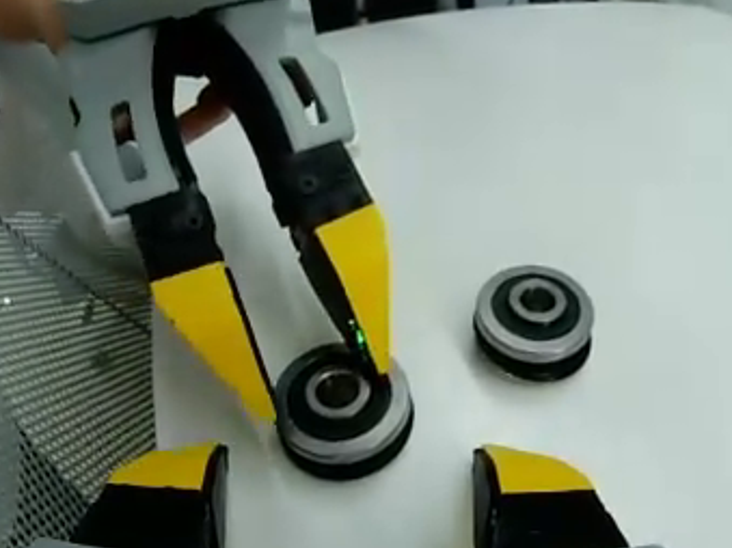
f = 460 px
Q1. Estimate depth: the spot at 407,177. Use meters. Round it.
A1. Approximately 0.25 m.

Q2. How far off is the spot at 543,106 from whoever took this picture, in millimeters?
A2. Looks like 306 mm.

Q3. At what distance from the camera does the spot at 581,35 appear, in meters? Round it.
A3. Close to 0.46 m.

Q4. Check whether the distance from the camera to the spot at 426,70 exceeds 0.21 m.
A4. yes

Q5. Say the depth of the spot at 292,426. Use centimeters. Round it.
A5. Looks like 13 cm.

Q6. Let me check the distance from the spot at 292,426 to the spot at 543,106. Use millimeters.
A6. I get 289 mm.

